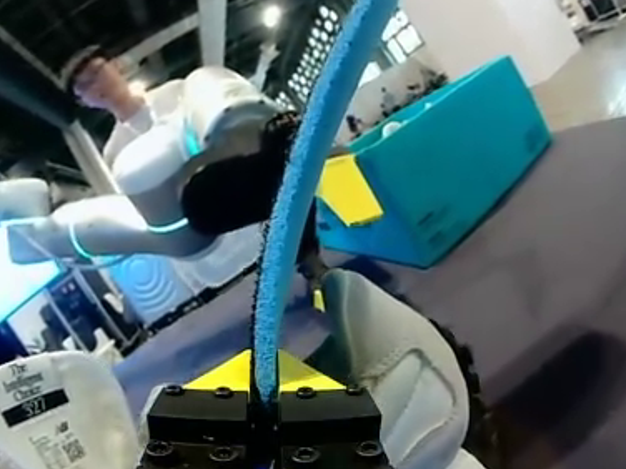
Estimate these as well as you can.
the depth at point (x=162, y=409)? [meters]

0.073m

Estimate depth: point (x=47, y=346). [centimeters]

286.4cm

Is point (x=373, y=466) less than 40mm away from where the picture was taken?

no

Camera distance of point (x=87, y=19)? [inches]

156.5in

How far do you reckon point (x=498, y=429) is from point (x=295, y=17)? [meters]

8.607m

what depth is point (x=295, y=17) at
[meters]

7.038m

